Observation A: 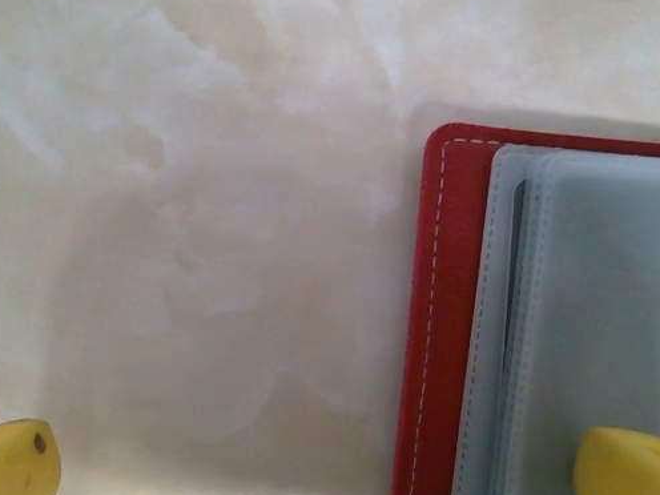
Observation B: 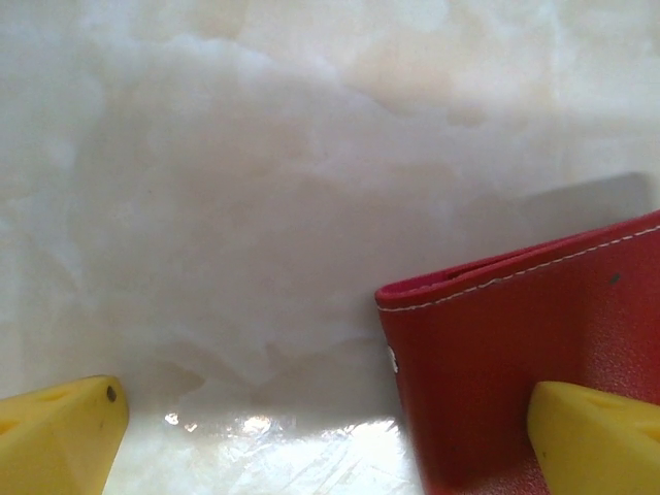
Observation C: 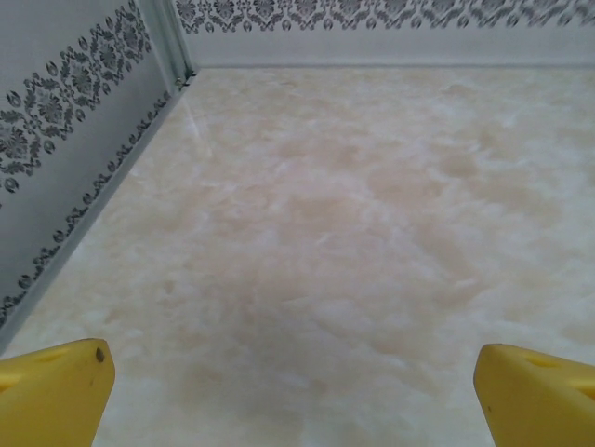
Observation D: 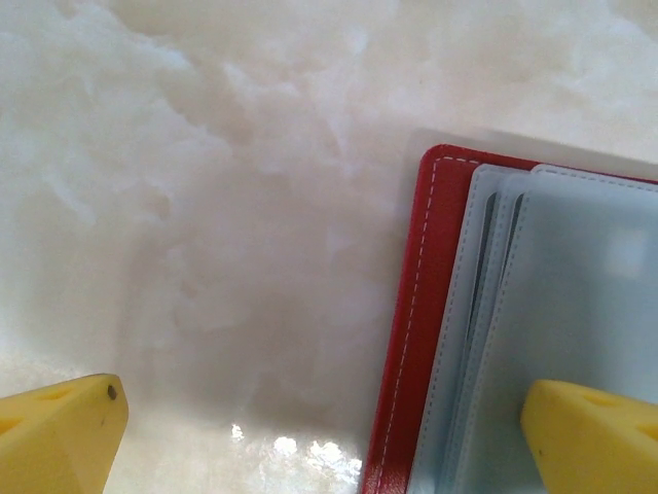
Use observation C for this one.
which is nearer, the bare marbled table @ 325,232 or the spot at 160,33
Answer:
the bare marbled table @ 325,232
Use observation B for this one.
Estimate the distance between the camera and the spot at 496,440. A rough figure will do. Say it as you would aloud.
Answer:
nine centimetres
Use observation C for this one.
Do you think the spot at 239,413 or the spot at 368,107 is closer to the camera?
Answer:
the spot at 239,413
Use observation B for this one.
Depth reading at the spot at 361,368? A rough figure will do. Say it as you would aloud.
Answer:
ten centimetres
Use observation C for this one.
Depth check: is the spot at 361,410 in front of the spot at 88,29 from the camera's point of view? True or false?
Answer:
true
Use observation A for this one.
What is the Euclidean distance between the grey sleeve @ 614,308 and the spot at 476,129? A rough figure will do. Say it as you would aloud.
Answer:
four centimetres
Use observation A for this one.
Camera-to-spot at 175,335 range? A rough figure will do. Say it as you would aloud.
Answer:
eleven centimetres
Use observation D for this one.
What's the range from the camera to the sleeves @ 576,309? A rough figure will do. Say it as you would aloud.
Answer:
nine centimetres
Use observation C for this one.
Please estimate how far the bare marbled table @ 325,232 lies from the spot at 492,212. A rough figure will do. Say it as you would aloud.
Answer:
fifteen centimetres
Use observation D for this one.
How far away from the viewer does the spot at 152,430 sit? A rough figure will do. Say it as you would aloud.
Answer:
eleven centimetres
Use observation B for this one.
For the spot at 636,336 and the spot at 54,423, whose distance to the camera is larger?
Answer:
the spot at 636,336
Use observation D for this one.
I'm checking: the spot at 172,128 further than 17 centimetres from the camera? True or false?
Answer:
false
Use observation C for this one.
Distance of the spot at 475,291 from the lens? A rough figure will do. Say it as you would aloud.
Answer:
twenty-seven centimetres
